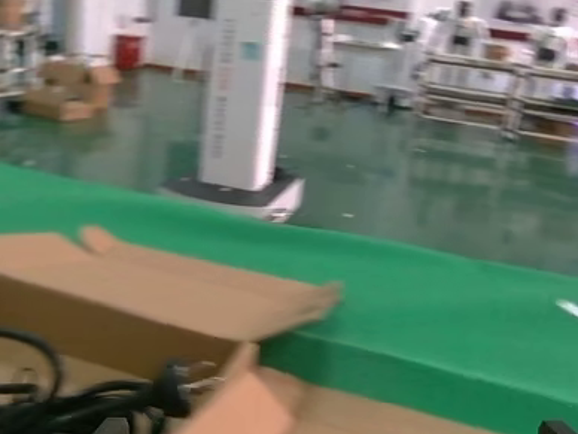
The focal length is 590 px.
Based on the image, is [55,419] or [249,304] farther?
[249,304]

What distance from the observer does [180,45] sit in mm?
6672

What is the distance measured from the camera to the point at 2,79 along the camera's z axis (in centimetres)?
487.0

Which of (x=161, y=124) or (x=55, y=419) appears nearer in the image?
(x=55, y=419)

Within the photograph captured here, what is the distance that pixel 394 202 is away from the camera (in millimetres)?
3514

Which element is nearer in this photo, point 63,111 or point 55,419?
point 55,419

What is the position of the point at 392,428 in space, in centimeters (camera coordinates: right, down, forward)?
(7.6, 15.5, 43.3)

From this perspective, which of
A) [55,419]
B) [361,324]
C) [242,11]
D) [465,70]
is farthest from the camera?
[465,70]

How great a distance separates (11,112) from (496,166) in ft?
12.727

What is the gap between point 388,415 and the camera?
451 mm

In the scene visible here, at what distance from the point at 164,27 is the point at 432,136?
3.435 metres

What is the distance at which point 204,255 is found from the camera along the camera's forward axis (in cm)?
70.2

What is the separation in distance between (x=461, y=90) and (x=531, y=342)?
548.8 cm

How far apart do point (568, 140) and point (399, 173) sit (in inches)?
93.82

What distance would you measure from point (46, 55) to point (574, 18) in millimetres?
5207

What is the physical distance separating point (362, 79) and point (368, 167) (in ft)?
7.710

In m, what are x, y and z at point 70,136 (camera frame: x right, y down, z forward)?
(-1.559, -0.576, 4.141)

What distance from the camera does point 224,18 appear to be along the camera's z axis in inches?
95.87

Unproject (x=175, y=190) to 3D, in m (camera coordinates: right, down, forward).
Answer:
(-0.503, -0.120, 2.579)

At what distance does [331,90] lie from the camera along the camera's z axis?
622.7cm

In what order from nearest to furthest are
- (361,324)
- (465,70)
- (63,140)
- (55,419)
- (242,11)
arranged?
(55,419)
(361,324)
(242,11)
(63,140)
(465,70)

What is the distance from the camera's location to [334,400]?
1.516 ft

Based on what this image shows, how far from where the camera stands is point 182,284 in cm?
60.3
